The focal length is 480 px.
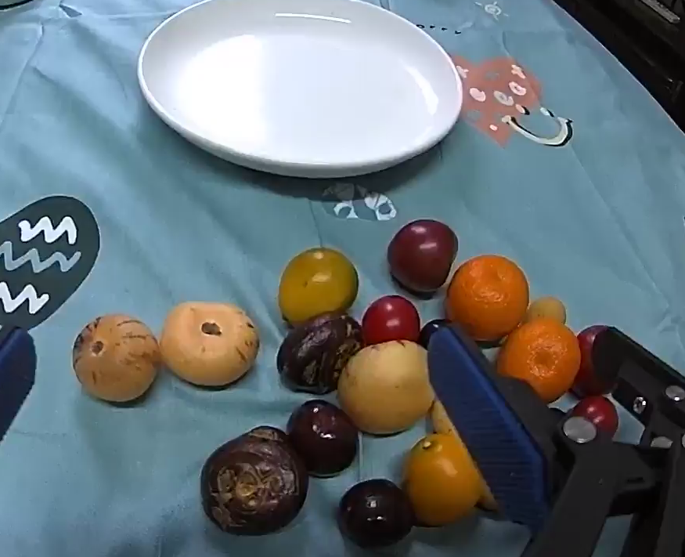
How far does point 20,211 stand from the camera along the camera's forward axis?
0.835ft

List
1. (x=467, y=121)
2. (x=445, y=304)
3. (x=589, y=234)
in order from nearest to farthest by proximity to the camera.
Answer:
(x=445, y=304) < (x=589, y=234) < (x=467, y=121)

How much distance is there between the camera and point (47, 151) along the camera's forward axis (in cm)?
28.5

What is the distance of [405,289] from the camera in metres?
0.277

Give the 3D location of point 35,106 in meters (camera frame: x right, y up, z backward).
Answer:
(-0.243, 0.133, -0.310)

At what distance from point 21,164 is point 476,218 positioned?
31.9 centimetres

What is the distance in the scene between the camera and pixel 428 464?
18.9cm

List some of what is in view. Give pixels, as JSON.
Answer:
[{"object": "white empty plate", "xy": [417, 132]}]

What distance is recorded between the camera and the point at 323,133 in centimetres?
33.3

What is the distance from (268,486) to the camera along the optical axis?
7.03 inches

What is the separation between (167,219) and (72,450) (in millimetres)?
147

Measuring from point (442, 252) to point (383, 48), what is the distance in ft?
0.789

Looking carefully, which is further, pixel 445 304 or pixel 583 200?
pixel 583 200

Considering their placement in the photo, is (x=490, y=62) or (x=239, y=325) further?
(x=490, y=62)

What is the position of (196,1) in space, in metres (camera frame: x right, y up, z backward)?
(-0.151, 0.303, -0.446)

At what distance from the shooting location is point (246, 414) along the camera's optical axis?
0.720 ft

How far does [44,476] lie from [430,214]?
0.270 metres

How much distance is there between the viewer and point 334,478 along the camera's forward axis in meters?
0.209
